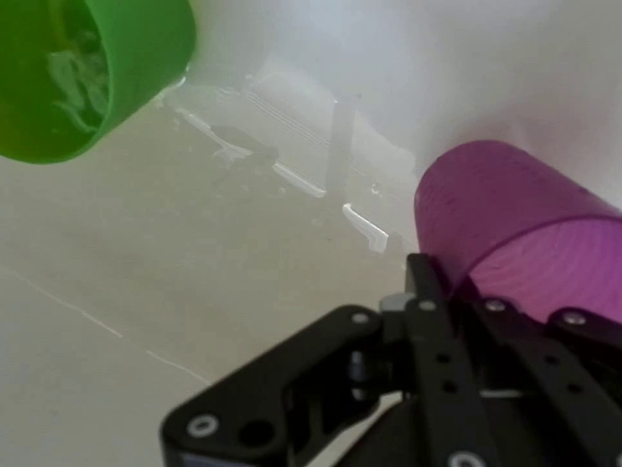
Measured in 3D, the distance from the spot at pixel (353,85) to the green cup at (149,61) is 9.2 centimeters.
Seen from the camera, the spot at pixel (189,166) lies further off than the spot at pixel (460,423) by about 18.6 centimeters.
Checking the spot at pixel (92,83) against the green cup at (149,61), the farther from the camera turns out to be the spot at pixel (92,83).
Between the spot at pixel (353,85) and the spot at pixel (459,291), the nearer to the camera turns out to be the spot at pixel (459,291).
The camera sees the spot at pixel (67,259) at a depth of 30.2 centimeters.
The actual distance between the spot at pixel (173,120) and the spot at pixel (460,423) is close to 22.0 centimeters.
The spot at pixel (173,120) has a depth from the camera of 25.3 centimeters.
